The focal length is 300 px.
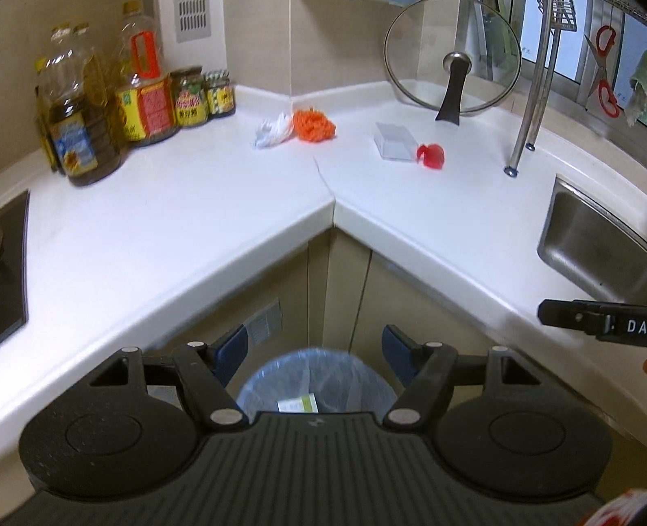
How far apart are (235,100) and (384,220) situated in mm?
468

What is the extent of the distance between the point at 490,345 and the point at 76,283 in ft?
1.552

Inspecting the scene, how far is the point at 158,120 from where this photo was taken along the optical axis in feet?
1.492

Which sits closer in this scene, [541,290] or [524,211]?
[541,290]

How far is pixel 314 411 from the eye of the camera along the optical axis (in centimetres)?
51.2

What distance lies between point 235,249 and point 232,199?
0.090 m

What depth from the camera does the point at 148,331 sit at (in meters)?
0.239

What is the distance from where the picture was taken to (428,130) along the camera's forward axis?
55.7cm

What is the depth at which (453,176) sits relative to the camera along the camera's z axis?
42.1 centimetres

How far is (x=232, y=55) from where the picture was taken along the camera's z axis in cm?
52.2

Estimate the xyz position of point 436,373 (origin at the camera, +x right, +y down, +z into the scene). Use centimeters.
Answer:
(3.3, 3.2, 8.0)

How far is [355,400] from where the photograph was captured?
47.4cm

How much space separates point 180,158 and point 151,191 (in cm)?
9.6

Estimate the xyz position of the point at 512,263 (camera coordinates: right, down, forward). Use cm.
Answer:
(21.3, 0.1, 29.5)

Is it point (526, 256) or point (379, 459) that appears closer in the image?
point (379, 459)

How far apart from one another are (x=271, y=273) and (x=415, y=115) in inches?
20.06

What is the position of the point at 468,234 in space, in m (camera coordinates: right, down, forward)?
(0.169, -0.033, 0.324)

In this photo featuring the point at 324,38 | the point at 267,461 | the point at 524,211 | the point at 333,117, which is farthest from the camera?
the point at 333,117

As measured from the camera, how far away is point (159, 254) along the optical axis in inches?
11.19

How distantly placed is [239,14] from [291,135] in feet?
0.997

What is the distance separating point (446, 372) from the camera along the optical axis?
0.263 feet

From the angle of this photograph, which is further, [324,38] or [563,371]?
[324,38]

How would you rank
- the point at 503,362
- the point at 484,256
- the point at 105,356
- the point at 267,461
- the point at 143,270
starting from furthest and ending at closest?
the point at 484,256 > the point at 143,270 > the point at 105,356 > the point at 503,362 > the point at 267,461
